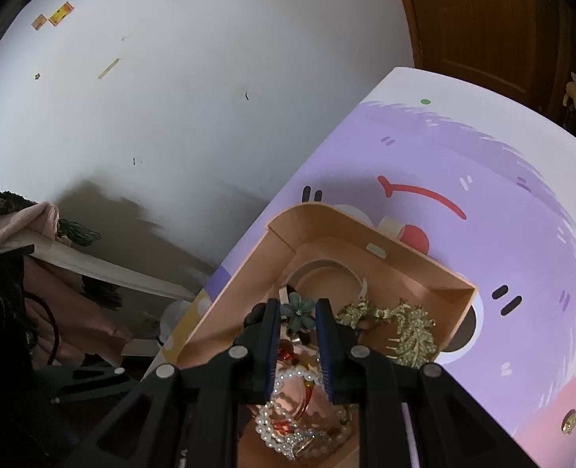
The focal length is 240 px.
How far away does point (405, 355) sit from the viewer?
0.095 metres

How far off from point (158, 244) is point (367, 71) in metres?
1.099

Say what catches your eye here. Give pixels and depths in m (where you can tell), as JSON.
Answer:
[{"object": "white pearl strand", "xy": [264, 422]}, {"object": "pale bangle", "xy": [328, 267]}, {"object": "gold leaf brooch", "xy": [412, 336], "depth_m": 0.099}]

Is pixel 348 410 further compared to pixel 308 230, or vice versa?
pixel 308 230

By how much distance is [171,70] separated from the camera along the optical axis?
454mm

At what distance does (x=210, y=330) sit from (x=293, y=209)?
105mm

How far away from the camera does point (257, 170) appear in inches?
32.14

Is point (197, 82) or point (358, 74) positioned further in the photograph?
point (358, 74)

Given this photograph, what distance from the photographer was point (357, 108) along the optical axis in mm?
251

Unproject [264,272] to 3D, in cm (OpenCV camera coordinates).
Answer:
(-1.7, 2.8, 17.6)

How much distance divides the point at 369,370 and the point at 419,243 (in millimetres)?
125

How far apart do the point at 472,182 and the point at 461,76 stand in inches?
55.09

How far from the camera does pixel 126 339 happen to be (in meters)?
0.421

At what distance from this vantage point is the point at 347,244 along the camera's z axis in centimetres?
17.8

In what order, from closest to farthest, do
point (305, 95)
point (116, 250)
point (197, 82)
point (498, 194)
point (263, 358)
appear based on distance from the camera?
point (263, 358), point (498, 194), point (197, 82), point (116, 250), point (305, 95)

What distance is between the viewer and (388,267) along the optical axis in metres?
0.157

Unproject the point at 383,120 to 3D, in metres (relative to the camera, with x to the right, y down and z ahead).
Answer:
(0.103, -0.126, 0.227)

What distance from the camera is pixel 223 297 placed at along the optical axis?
0.509 ft
